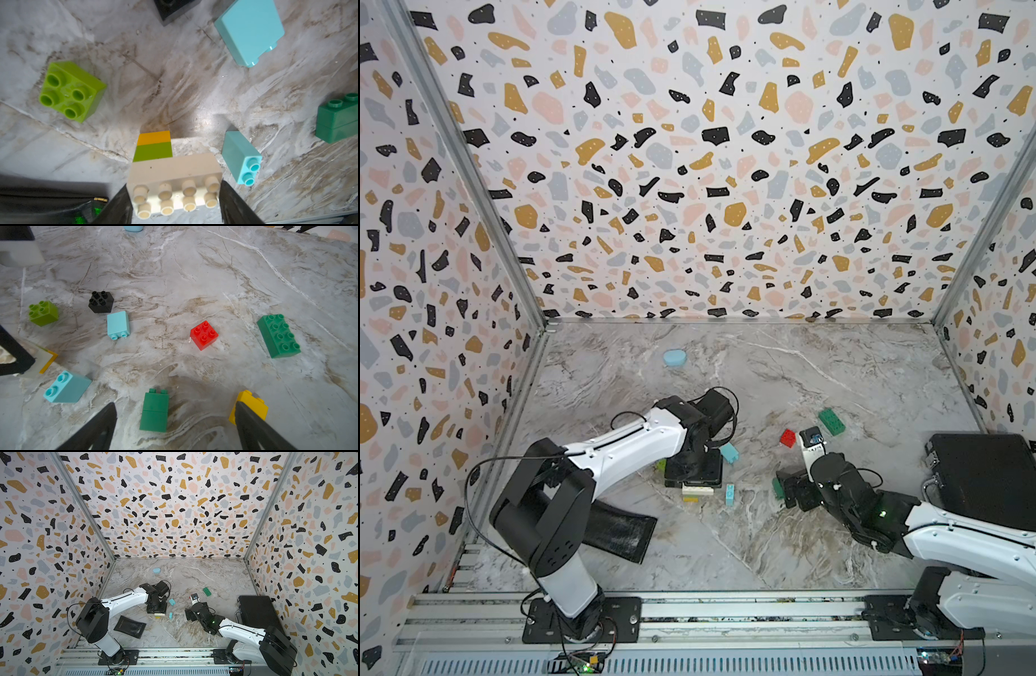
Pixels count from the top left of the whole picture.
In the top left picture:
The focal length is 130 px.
* **gripper tip distance to the stacked lime brick at (152, 151) (cm):** 3.2
* **side shift to align with the white brick at (174, 170) (cm; count right as positive):** -0.2
* **the stacked yellow brick at (154, 137) in-plane gripper correction (cm; positive means right and up):** [-2.2, 1.7]
* **vertical aim offset for the white brick at (174, 170), gripper frame (cm; use signs: + is up):** 1.8
